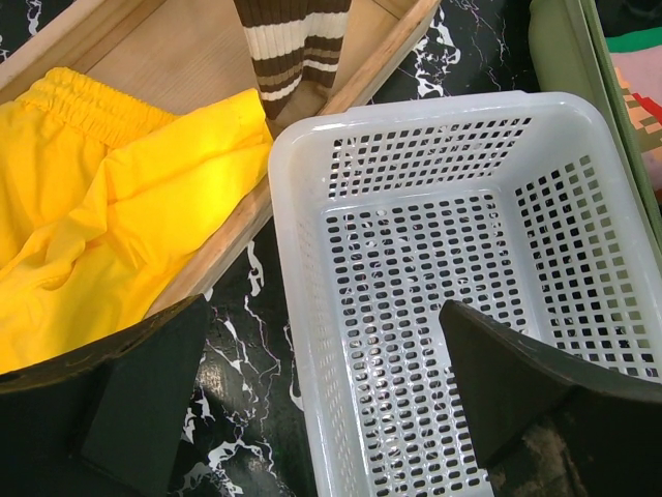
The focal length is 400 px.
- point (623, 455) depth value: 0.06 meters
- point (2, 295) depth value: 0.23 meters
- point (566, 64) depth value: 0.35 meters
